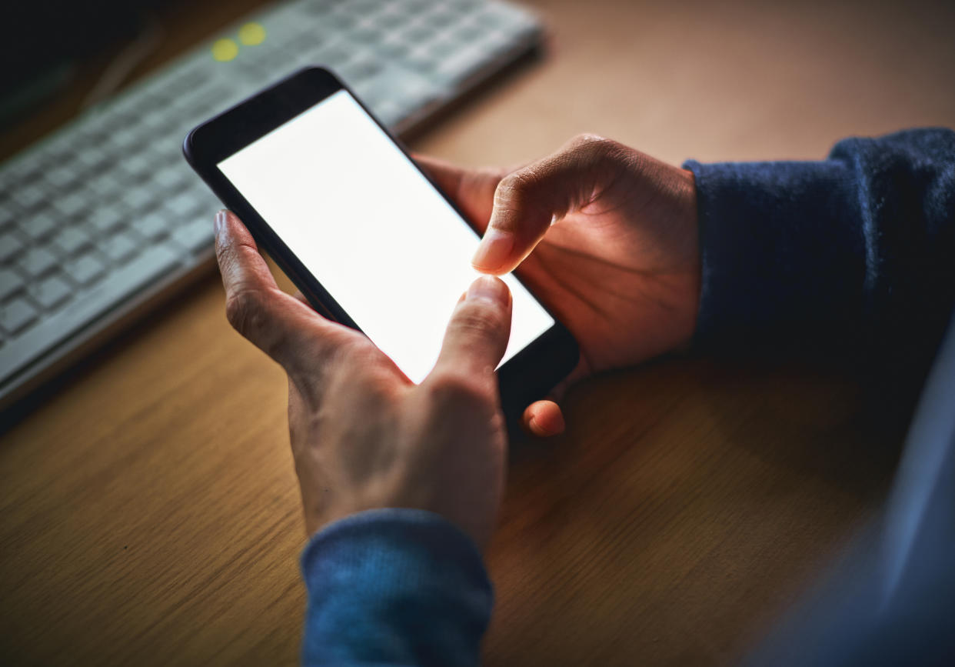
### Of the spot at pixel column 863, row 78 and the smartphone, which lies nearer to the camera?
the smartphone

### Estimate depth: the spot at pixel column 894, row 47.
approximately 33.0 cm

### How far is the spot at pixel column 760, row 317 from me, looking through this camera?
approximately 24.1 cm

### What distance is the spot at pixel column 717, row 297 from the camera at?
approximately 24.1 cm

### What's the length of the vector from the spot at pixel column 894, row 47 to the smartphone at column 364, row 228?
approximately 24.7 cm

